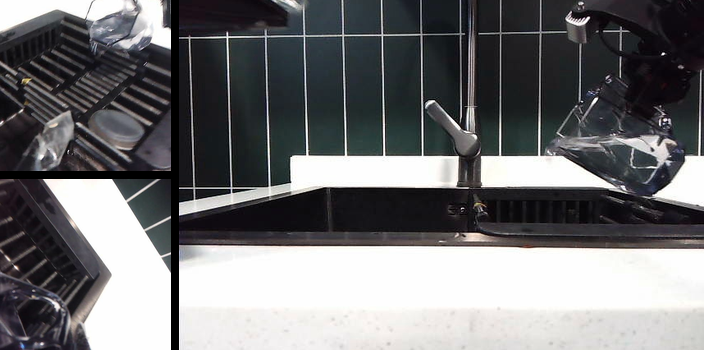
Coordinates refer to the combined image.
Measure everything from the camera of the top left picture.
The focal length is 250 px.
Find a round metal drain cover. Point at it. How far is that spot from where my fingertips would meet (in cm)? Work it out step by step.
Where the fingertips would meet: pixel (39, 152), depth ≈ 9.5 cm
Round metal drain cover: pixel (115, 127), depth ≈ 36.2 cm
Forward = object depth - fingertip depth = 36.2 - 9.5 = 26.7 cm
Right of the fingertips ≈ 8.4 cm
Down from the fingertips ≈ 7.1 cm
Distance = sqrt(forward^2 + right^2 + down^2) = sqrt(26.7^2 + 8.4^2 + 7.1^2) = 28.9 cm
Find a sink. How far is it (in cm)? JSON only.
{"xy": [70, 79], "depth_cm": 48.8}
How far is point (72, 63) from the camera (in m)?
0.540
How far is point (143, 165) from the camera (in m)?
0.264
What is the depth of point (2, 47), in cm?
47.1
